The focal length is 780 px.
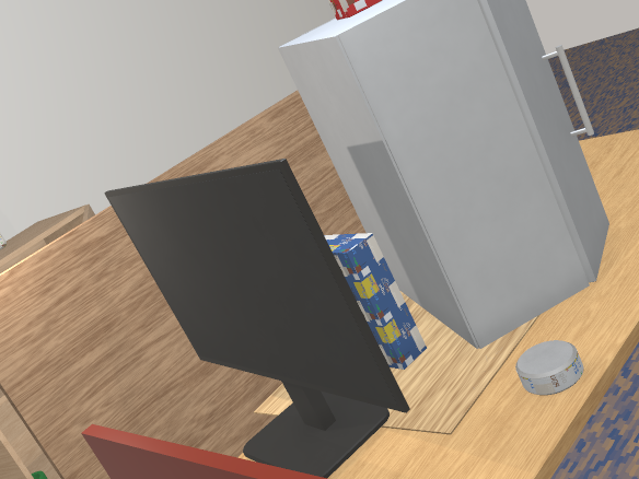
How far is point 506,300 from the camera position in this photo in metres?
1.215

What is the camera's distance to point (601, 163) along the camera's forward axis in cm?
170.1

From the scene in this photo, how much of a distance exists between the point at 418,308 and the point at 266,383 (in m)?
0.453

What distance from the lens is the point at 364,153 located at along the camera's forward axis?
1257 mm

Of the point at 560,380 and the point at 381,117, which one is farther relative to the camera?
the point at 381,117

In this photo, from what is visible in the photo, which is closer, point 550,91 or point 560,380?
point 560,380

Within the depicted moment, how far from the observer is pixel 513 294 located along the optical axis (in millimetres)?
1217

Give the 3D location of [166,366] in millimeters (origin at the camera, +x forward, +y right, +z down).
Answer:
(1569, -308, 257)

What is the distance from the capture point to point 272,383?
174.1 centimetres

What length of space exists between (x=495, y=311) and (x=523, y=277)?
69mm

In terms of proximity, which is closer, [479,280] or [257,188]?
[257,188]

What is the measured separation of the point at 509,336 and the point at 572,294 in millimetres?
127

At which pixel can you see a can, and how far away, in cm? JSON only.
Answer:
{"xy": [549, 367], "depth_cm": 103.4}

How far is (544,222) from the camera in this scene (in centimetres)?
120.5

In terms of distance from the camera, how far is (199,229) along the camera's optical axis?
3.616ft

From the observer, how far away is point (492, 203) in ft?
3.862

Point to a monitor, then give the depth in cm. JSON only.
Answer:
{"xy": [266, 304], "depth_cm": 107.4}

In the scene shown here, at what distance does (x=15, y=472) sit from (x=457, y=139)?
1192 mm

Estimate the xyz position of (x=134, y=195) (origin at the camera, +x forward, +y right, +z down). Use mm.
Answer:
(1215, -290, -69)
